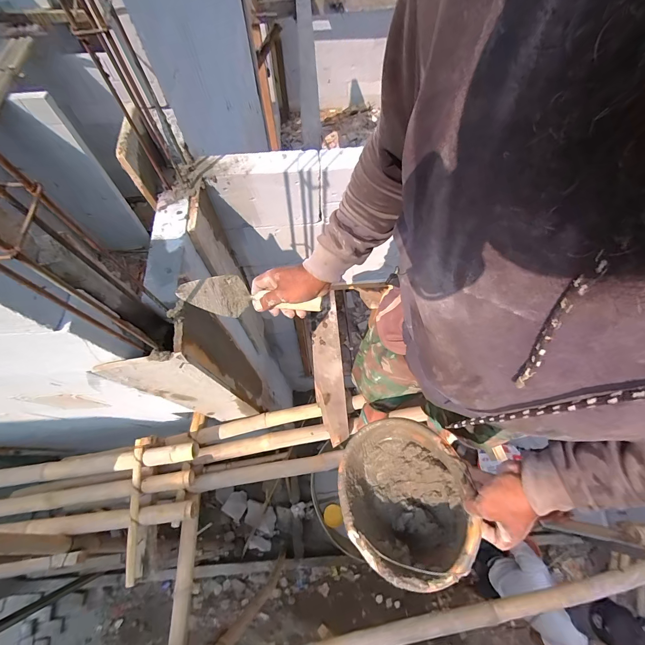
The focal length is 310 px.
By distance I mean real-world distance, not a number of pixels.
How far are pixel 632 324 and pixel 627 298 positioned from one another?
0.021 metres

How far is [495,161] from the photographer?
0.183m

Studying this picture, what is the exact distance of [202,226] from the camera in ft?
2.527

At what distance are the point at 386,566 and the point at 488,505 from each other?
0.214 m

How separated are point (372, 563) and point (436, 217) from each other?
22.02 inches

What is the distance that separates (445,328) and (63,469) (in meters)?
1.490

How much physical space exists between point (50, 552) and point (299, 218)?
139.3 centimetres

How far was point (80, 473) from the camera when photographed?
1.166 metres

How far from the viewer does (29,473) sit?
1.167m

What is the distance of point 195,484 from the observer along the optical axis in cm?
121.3

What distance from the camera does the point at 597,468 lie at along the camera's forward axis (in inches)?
14.22

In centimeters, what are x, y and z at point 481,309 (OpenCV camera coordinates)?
(12.9, -1.1, 25.3)

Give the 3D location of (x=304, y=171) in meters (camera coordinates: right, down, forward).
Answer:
(-0.046, -0.391, 0.804)

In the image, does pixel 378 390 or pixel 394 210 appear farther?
pixel 378 390

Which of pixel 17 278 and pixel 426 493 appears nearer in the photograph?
pixel 17 278

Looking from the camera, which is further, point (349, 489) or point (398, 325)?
point (349, 489)

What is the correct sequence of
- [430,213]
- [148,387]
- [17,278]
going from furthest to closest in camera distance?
[148,387] > [17,278] > [430,213]

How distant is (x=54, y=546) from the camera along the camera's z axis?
1.057m

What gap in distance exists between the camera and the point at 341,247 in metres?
0.483

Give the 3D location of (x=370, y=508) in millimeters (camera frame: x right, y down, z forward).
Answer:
(100, 385, 643)

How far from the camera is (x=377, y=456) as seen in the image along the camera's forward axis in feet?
2.152

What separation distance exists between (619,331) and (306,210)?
852 millimetres

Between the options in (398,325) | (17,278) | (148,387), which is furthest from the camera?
(148,387)
